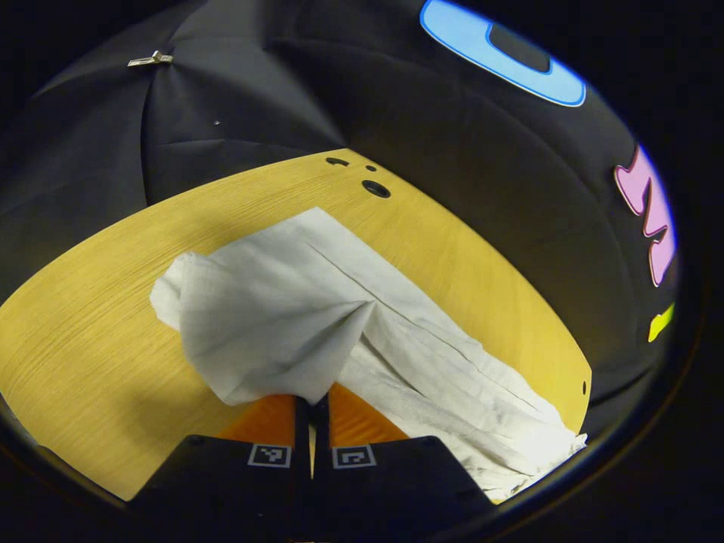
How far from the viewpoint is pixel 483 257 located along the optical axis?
1.345 ft

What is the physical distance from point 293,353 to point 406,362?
0.306ft

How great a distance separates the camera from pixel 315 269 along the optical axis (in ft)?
0.678

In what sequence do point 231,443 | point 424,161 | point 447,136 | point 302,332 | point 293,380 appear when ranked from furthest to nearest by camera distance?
point 424,161 > point 447,136 > point 302,332 > point 293,380 > point 231,443

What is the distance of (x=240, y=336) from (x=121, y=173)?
50.8cm

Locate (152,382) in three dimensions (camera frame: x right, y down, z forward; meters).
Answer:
(-0.123, 0.079, 0.090)

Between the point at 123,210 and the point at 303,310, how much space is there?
0.548 meters

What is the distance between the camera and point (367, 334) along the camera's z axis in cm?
18.5

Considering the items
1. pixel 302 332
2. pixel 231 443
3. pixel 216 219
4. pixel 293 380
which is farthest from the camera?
pixel 216 219

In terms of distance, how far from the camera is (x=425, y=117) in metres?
0.334

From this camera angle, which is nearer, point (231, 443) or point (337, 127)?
point (231, 443)

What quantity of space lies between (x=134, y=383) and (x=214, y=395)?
0.184 ft

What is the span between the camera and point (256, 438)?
66 millimetres

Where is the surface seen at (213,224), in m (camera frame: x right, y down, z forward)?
(-0.135, -0.051, 0.189)

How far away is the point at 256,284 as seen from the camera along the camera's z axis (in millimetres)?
166

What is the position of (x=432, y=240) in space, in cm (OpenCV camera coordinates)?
(10.8, -5.3, 35.3)

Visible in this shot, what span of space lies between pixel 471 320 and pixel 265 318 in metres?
0.240

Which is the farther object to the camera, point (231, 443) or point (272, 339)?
point (272, 339)

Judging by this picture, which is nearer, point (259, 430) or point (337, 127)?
point (259, 430)

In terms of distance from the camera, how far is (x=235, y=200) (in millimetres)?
221

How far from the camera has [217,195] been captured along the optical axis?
0.213 m

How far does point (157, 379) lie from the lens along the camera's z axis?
0.093 metres

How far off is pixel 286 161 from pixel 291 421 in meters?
0.373
